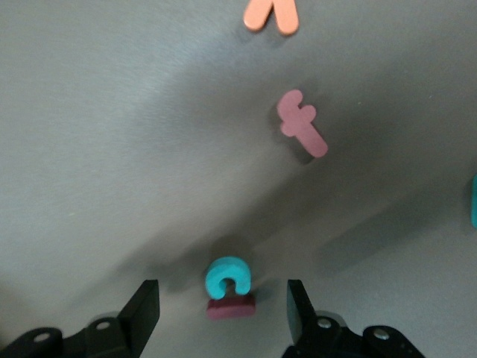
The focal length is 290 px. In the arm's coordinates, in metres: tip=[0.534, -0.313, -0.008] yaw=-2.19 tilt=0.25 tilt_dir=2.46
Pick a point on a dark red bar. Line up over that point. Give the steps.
Dark red bar: at (229, 306)
Where the gripper would land: (222, 291)
Offset right in the image ≈ 0.005 m
Offset up in the image ≈ -0.007 m
Image right, in the arm's axes = (cos(yaw), sin(yaw)) = (cos(-2.19), sin(-2.19)) = (-0.580, -0.814)
Image up, in the arm's axes = (-sin(yaw), cos(yaw)) = (0.814, -0.580)
Move = offset right × image right + offset up × image up = 0.005 × (-0.580, -0.814) + (-0.007) × (0.814, -0.580) = (-0.009, 0.000) m
Goal = tip + move = (0.534, -0.313) + (-0.009, 0.000) = (0.525, -0.313) m
Length of the move = √((-0.009)² + 0.000²) = 0.009 m
Lined up already (within 0.02 m)? 0.009 < 0.02, so yes
